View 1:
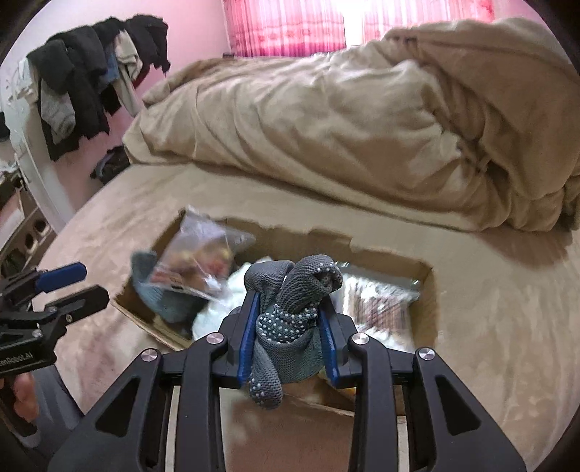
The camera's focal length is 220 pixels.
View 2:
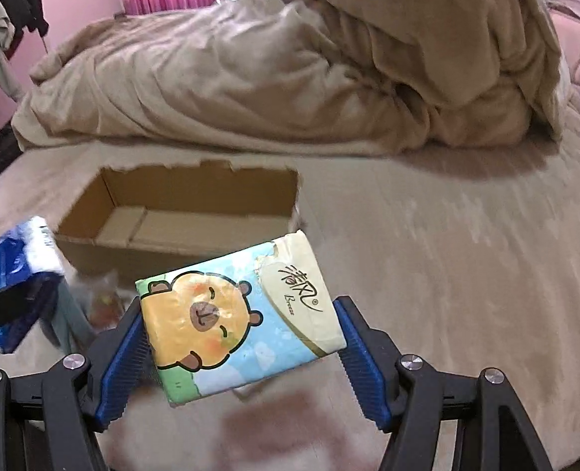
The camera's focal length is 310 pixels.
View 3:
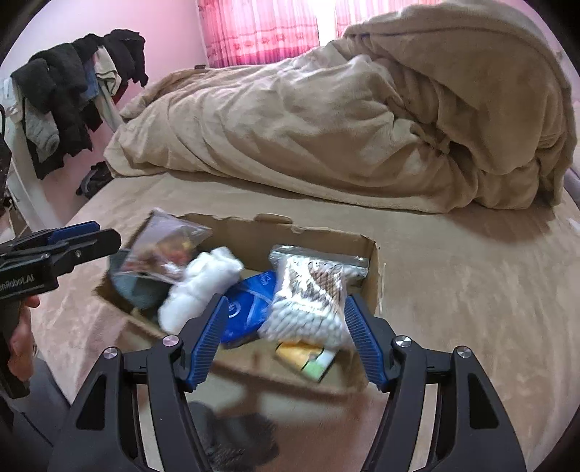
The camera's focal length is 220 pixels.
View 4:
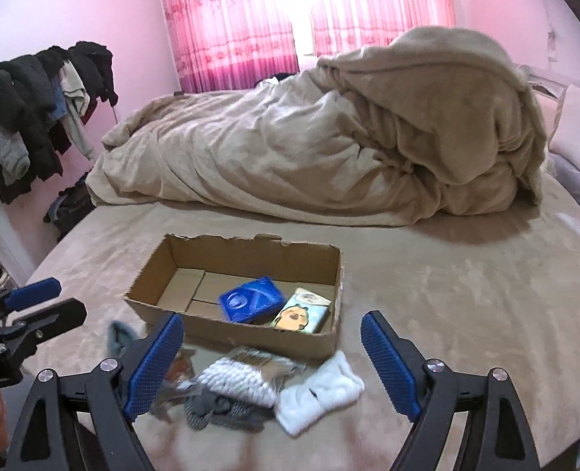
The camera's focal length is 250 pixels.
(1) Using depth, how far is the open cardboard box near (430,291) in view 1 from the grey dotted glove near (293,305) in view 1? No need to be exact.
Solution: Around 0.12 metres.
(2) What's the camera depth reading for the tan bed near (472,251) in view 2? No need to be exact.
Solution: Around 0.32 metres.
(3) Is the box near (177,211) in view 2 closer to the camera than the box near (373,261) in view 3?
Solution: No.
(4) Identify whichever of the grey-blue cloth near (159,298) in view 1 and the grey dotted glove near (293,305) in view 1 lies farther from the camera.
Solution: The grey-blue cloth.
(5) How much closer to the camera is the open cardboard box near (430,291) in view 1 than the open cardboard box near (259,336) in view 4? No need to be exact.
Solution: 0.09 metres.
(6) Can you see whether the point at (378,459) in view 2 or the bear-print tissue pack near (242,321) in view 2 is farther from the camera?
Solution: The point at (378,459) in view 2.
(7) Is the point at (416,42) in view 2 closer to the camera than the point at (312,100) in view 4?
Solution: Yes.
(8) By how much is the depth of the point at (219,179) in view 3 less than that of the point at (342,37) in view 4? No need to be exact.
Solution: 1.50 metres.
